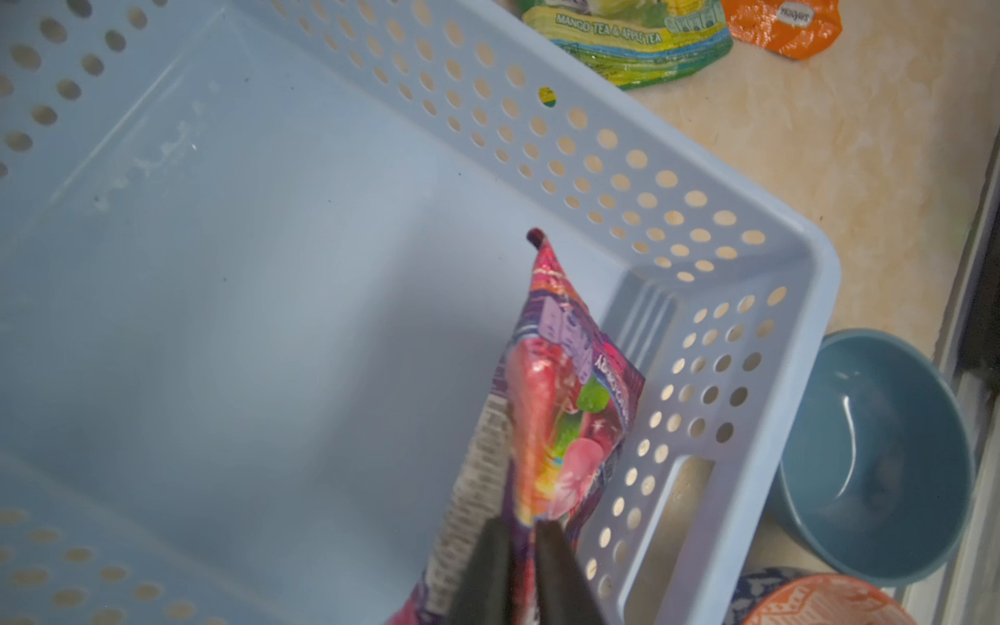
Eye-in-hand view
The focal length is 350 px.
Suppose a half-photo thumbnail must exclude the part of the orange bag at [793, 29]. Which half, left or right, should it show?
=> Left
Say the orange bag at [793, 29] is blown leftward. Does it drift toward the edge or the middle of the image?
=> The middle
